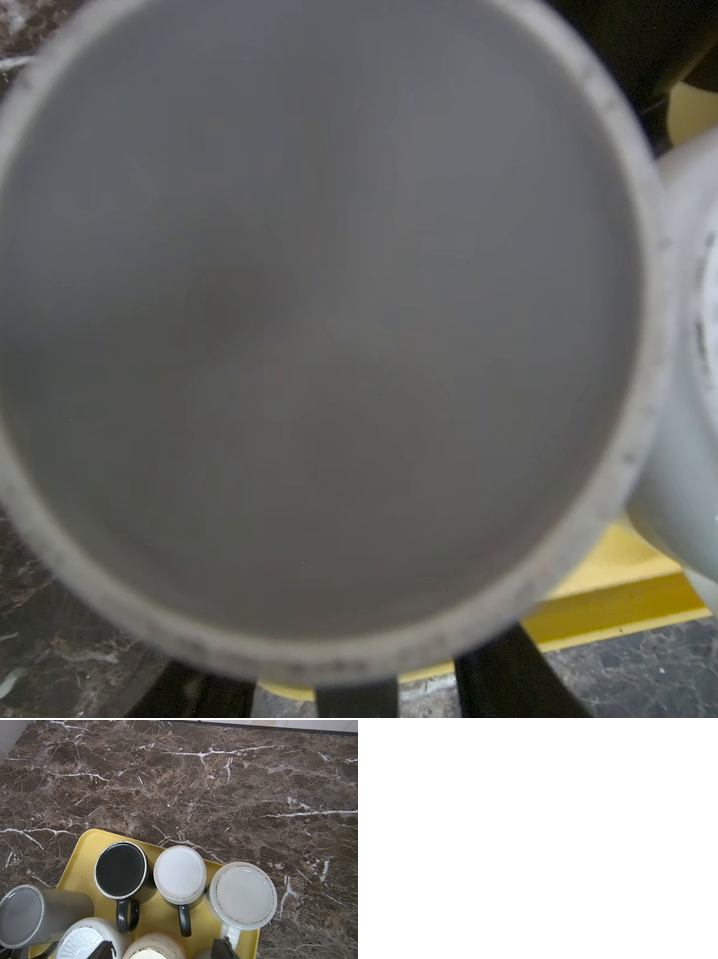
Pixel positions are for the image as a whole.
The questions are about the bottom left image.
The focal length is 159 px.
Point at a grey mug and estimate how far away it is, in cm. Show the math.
Pixel: (19, 916)
Edge pixels: (37, 885), (48, 942)
Size in the image = sqrt((48 - 37)**2 + (942 - 885)**2) = 58 px
Real size ~ 7.6 cm
Distance = focal length * real size / size in the image = 159 * 7.6 / 58 = 20.8 cm
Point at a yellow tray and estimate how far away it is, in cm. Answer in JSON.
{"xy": [157, 914], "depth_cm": 29.1}
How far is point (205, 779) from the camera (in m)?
0.364
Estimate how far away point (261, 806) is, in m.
0.324
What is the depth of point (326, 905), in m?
0.257
